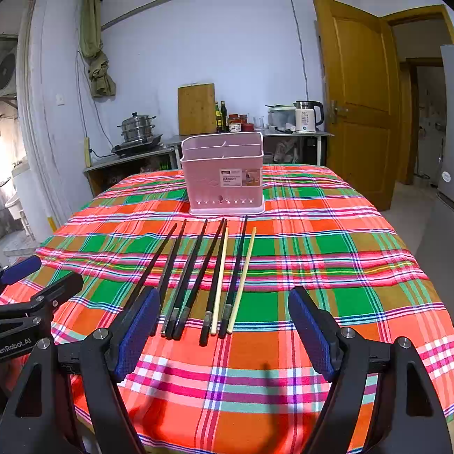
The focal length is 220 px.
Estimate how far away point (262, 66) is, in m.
1.394
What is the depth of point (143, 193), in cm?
54.0
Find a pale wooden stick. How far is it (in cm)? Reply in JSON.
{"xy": [247, 259], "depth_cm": 28.7}
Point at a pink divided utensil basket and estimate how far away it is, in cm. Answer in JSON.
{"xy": [222, 166], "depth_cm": 36.0}
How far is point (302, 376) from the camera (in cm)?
14.5
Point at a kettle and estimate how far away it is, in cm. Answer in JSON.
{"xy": [306, 123], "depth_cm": 126.1}
